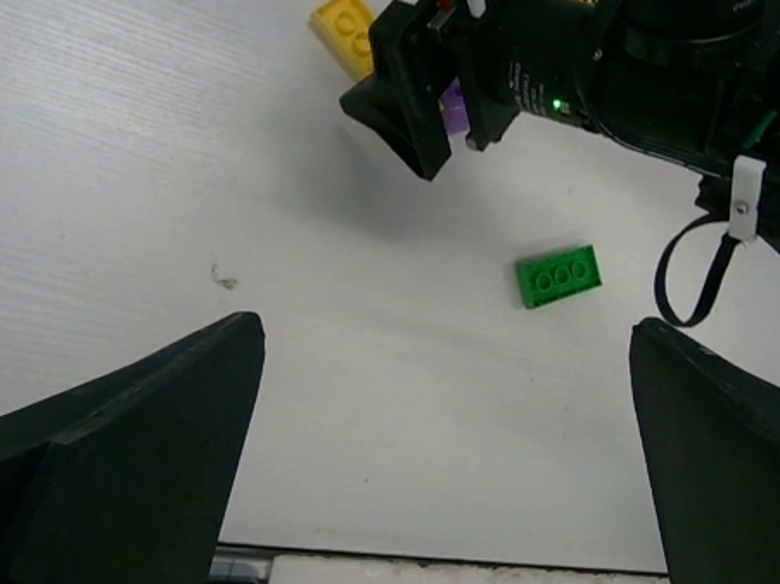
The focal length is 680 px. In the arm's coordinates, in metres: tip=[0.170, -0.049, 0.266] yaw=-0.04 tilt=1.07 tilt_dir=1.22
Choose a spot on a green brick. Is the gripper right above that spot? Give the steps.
Green brick: pixel (556, 277)
Where the gripper would land: (231, 325)
Offset right in the image ≈ 0.211 m
Offset up in the image ≈ 0.034 m
Image right, in the arm's axes = (cos(yaw), sin(yaw)) = (cos(-0.04), sin(-0.04)) = (0.999, -0.040)
Image up, in the arm's axes = (-sin(yaw), cos(yaw)) = (0.040, 0.999)
Move = offset right · image right + offset up · image up = 0.211 · (0.999, -0.040) + 0.034 · (0.040, 0.999) = (0.212, 0.026) m
Goal = tip + move = (0.170, -0.049) + (0.212, 0.026) = (0.382, -0.023) m
Length of the move = √(0.212² + 0.026²) = 0.214 m
Lined up (within 0.02 m)? 0.214 ≥ 0.02, so no
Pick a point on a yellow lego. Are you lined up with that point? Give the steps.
Yellow lego: pixel (341, 21)
Where the gripper would land: (231, 325)
Offset right in the image ≈ 0.055 m
Offset up in the image ≈ 0.185 m
Image right, in the arm's axes = (cos(yaw), sin(yaw)) = (cos(-0.04), sin(-0.04)) = (0.999, -0.040)
Image up, in the arm's axes = (-sin(yaw), cos(yaw)) = (0.040, 0.999)
Move = offset right · image right + offset up · image up = 0.055 · (0.999, -0.040) + 0.185 · (0.040, 0.999) = (0.062, 0.183) m
Goal = tip + move = (0.170, -0.049) + (0.062, 0.183) = (0.232, 0.134) m
Length of the move = √(0.062² + 0.183²) = 0.193 m
Lined up (within 0.02 m)? 0.193 ≥ 0.02, so no
